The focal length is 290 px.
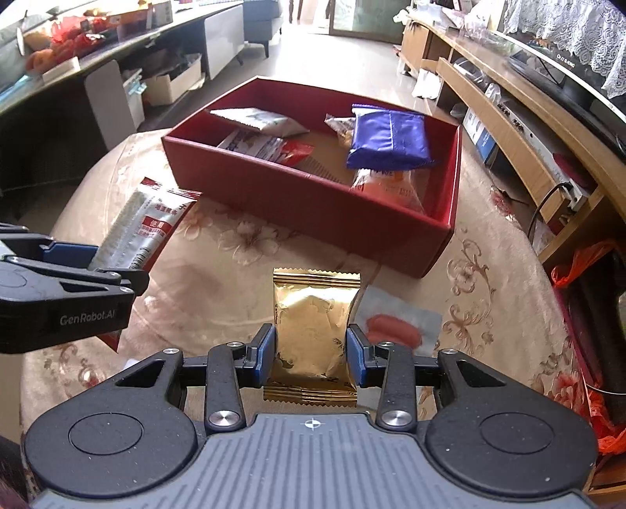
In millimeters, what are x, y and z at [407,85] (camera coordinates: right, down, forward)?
(489, -928, 1254)

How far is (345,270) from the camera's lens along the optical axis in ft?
0.818

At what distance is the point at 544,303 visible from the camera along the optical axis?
9.25 inches

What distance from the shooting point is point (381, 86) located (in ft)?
3.946

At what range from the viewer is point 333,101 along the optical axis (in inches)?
12.81

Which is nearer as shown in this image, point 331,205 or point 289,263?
point 331,205

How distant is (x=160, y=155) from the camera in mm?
334

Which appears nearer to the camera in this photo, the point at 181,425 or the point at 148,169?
the point at 181,425

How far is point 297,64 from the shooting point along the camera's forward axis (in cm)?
133.3

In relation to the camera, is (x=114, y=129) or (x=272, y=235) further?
(x=114, y=129)

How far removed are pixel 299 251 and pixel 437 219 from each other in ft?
0.422

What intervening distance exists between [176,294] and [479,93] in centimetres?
69.4

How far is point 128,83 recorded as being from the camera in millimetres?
504

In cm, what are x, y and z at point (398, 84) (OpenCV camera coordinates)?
(44.2, -92.1, 124.7)

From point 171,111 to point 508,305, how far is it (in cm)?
91.5

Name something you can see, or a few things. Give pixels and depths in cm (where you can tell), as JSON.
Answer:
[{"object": "blue packet", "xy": [387, 137], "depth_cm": 24.1}, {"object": "red box", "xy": [313, 204], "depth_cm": 22.9}, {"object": "white packet", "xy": [262, 120]}, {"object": "red sausage", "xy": [395, 325], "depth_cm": 21.1}, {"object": "floral tablecloth", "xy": [243, 251], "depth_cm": 25.5}, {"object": "gold foil packet", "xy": [313, 329], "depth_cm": 13.6}]

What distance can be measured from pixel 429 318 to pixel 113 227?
25.4cm

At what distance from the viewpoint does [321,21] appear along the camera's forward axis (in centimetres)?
210.8
